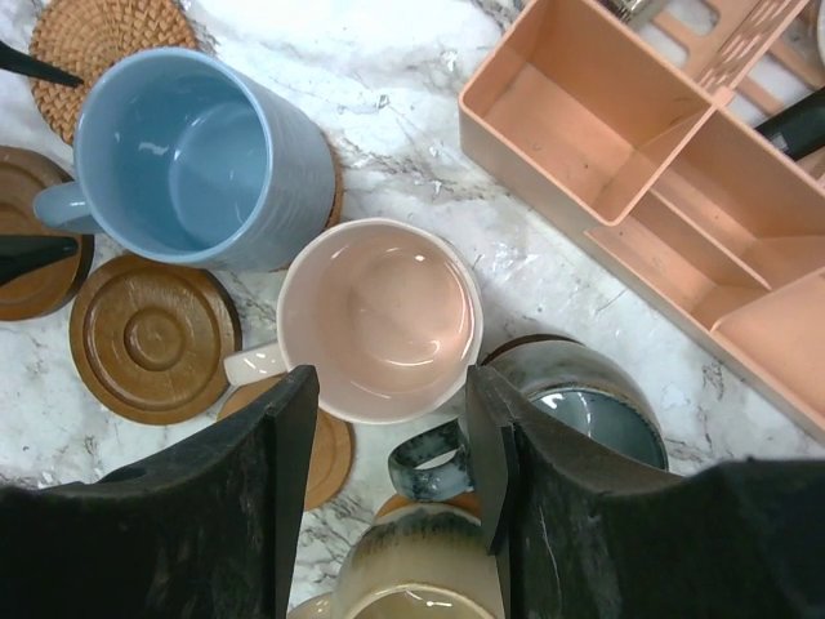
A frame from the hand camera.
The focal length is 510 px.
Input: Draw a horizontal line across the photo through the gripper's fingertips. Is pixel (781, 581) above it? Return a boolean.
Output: False.
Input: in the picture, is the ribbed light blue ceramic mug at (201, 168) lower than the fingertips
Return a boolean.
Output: False.
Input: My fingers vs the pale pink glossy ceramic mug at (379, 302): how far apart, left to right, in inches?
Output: The left-right offset of the pale pink glossy ceramic mug at (379, 302) with respect to the end effector is 0.5 inches to the left.
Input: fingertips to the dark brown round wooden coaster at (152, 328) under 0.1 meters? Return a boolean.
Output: false
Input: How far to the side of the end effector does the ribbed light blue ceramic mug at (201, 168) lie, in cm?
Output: Lining my fingers up with the ribbed light blue ceramic mug at (201, 168) takes a sideways move of 11.5 centimeters to the left.
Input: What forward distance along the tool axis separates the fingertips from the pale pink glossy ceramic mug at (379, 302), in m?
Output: Depth-wise, along the approach, the pale pink glossy ceramic mug at (379, 302) lies in front of the fingers by 0.115 meters.
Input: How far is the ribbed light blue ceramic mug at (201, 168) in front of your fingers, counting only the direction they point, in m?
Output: The fingertips would draw level with the ribbed light blue ceramic mug at (201, 168) after a forward move of 0.173 meters.
